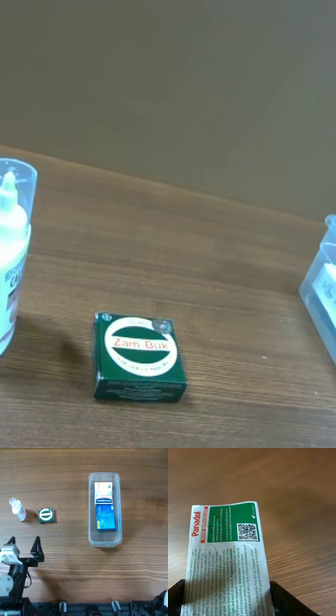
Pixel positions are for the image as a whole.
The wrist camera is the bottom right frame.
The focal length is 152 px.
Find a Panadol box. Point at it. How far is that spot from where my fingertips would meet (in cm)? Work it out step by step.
Where the fingertips would meet: at (230, 587), depth ≈ 9.5 cm
Panadol box: at (227, 560), depth ≈ 9.1 cm
Forward = object depth − fingertip depth = 9.1 − 9.5 = -0.4 cm
Right of the fingertips ≈ -0.1 cm
Down from the fingertips ≈ -1.8 cm
Total distance = √(forward² + right² + down²) = √((-0.4)² + (-0.1)² + (-1.8)²) = 1.8 cm
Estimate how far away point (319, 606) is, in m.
0.18
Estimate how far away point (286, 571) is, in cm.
18.4
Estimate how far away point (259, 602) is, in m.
0.08
